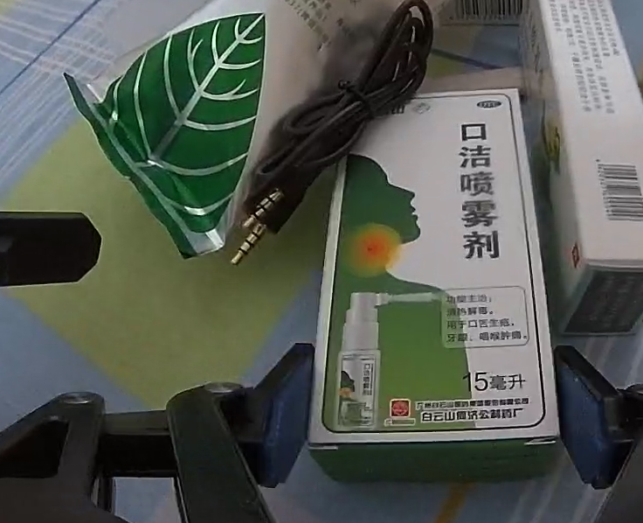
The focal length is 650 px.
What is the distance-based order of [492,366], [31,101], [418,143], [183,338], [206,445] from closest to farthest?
1. [206,445]
2. [492,366]
3. [418,143]
4. [183,338]
5. [31,101]

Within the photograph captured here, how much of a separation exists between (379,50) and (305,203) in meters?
0.057

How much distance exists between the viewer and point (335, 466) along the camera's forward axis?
0.450 feet

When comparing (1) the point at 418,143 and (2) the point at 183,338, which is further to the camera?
(2) the point at 183,338

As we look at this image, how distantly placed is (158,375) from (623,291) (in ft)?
0.447

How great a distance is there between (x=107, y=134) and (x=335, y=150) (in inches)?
2.84

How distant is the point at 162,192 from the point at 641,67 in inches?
7.01

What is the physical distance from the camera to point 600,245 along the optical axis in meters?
0.142

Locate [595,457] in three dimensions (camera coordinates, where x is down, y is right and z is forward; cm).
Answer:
(3.2, 4.2, 9.5)

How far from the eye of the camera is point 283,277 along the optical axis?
0.677 feet

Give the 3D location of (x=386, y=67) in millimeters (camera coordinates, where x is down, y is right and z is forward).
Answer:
(-58, 19, 192)

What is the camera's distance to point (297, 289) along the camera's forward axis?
0.203 m

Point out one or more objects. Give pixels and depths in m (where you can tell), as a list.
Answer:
- green-and-white spray box (435, 228): 0.149 m
- green leaf (191, 105): 0.186 m
- black audio cable (347, 96)
- long white ointment box (598, 122): 0.161 m

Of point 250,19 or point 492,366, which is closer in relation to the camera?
point 492,366

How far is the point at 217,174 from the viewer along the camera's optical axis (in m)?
0.185

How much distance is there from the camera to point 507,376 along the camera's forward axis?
0.411 feet

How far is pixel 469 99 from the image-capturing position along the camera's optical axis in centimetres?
18.5

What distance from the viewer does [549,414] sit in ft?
0.389
